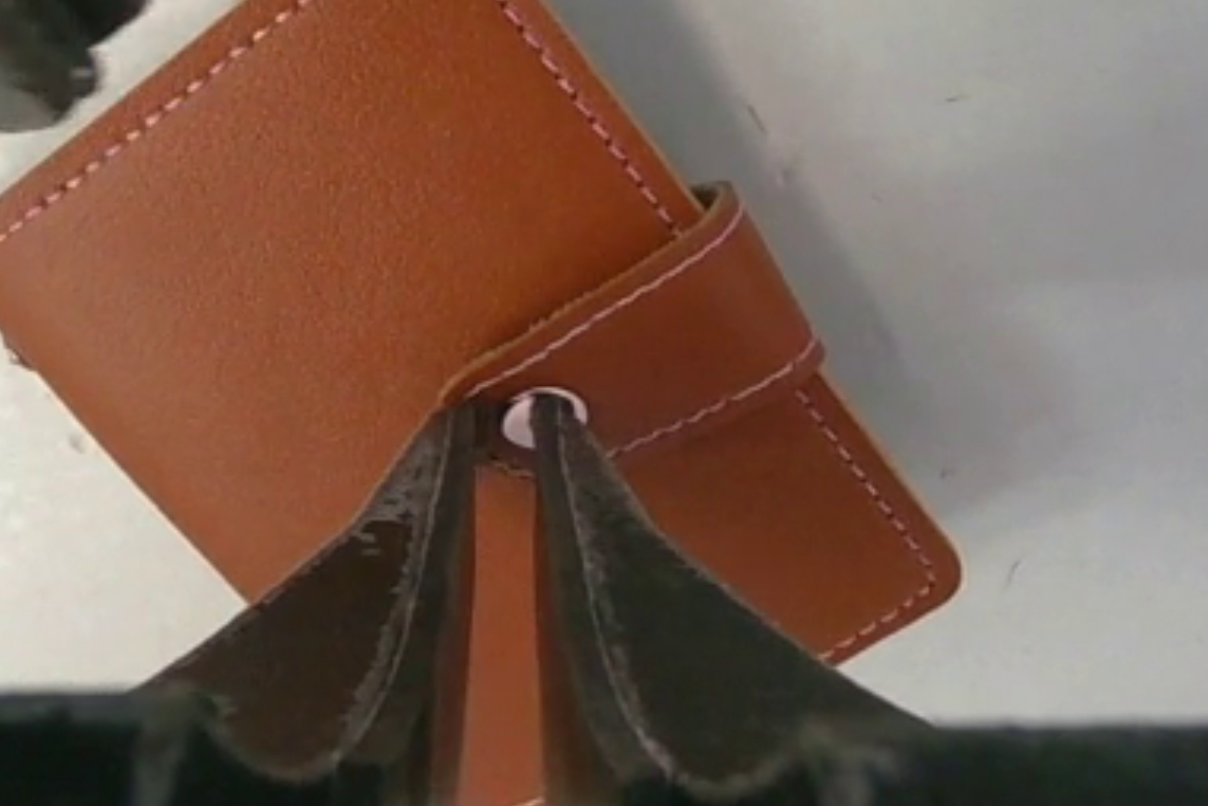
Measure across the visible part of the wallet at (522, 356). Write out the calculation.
Physical size ~ 7.7 cm
Opposite edges: (236, 588), (727, 191)
Apparent size = sqrt((727 - 236)**2 + (588 - 191)**2) = 631 px
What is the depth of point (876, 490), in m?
0.154
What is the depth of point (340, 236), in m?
0.146
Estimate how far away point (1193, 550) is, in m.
0.177
